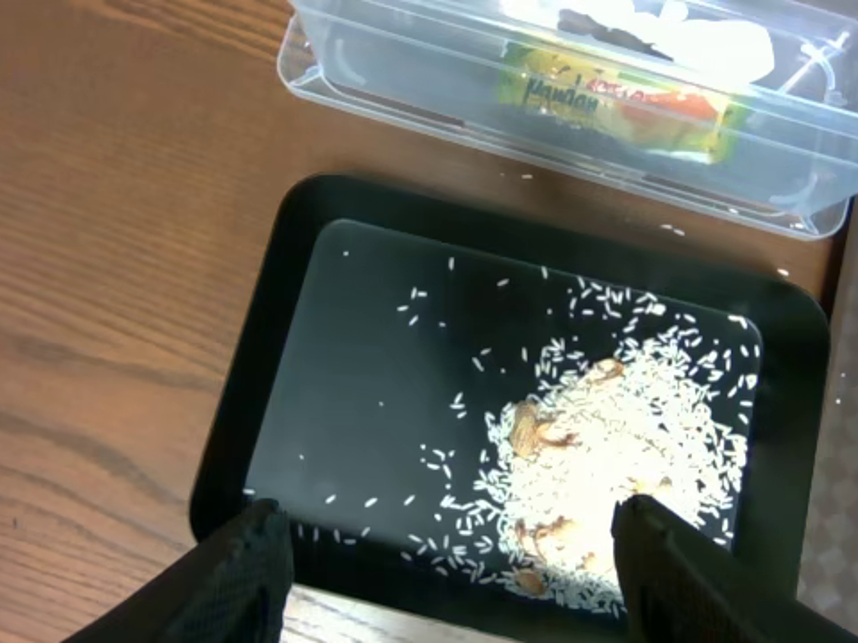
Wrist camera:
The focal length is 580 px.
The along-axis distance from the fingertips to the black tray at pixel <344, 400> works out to 7 in.
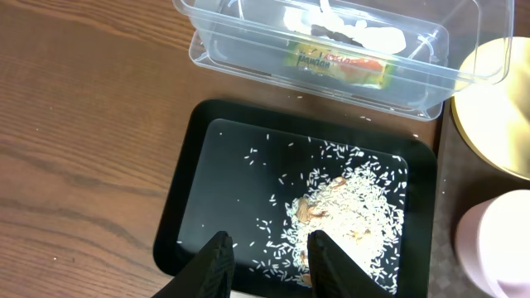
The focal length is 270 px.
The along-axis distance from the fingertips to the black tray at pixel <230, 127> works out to 9 in.
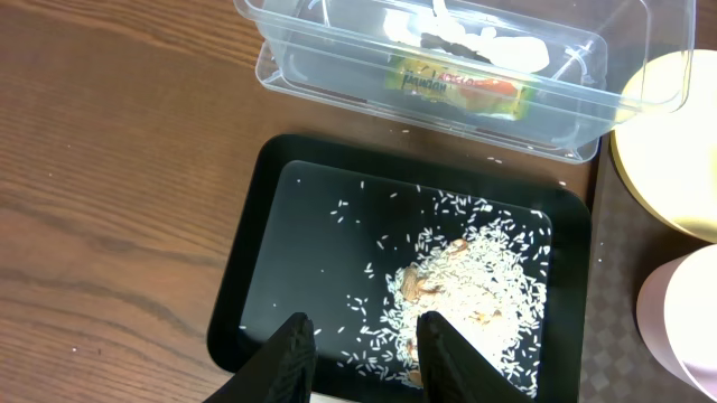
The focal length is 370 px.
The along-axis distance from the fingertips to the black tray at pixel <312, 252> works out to 8 in.
